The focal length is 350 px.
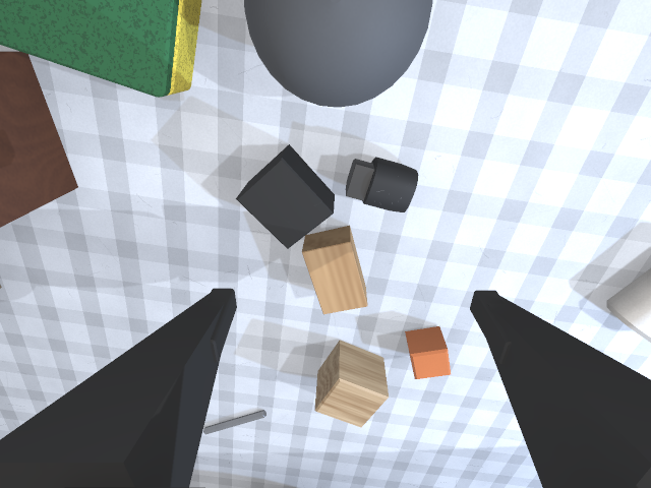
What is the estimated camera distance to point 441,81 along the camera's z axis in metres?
0.14

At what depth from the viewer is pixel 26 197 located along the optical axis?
0.473 ft

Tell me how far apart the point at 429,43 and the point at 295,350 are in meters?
0.18

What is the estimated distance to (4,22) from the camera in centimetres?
11.6

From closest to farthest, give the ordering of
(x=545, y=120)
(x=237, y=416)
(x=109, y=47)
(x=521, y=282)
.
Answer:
(x=109, y=47), (x=545, y=120), (x=521, y=282), (x=237, y=416)

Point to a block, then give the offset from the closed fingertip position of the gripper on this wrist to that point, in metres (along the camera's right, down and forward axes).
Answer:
(288, 197), offset (-0.024, -0.037, 0.031)

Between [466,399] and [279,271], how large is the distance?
6.01 inches

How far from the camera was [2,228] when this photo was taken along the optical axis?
0.609 feet

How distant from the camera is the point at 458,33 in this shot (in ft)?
0.44

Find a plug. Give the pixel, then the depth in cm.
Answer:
(381,184), 14.5 cm

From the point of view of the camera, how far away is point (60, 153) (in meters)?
0.16

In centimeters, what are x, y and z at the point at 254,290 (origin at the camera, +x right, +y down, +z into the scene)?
(-4.0, 2.6, 19.8)

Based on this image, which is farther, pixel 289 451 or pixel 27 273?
pixel 289 451

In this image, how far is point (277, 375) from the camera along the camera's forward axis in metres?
0.23

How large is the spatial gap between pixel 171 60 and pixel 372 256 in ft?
0.40

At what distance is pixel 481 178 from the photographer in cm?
16.1

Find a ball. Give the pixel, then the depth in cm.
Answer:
[337, 45], 9.1 cm

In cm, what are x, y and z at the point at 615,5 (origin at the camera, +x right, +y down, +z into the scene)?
(10.6, -8.7, 12.8)

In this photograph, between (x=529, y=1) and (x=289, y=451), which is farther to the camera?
(x=289, y=451)

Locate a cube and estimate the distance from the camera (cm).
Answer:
[428, 353], 18.8 cm

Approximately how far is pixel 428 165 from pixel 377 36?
3.10 inches
